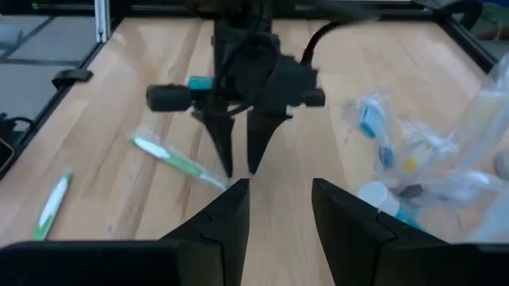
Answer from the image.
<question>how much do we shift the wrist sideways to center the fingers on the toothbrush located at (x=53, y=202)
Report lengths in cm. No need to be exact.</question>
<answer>Left: 24 cm</answer>
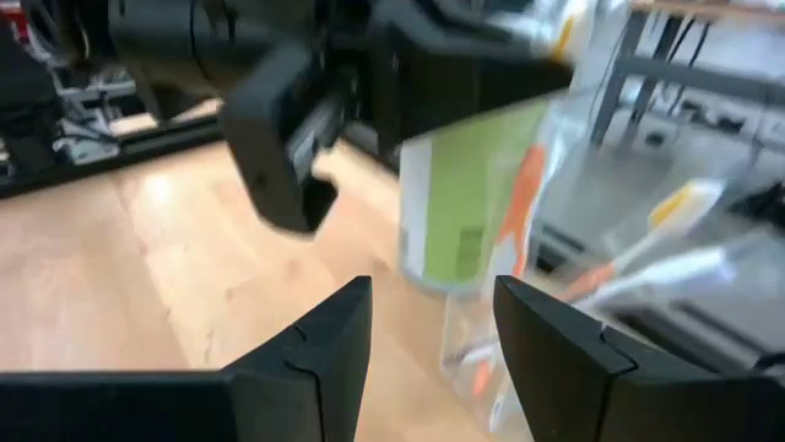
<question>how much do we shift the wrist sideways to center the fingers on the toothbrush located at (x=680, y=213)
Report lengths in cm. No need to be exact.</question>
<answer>Right: 12 cm</answer>
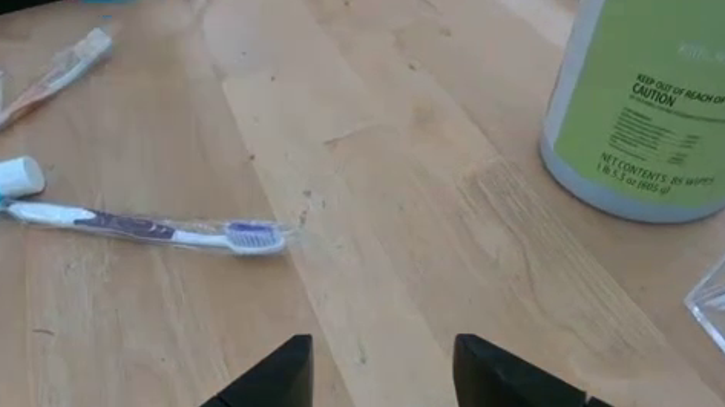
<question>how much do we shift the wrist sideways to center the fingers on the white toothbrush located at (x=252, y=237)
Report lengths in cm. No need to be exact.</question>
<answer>Left: 5 cm</answer>
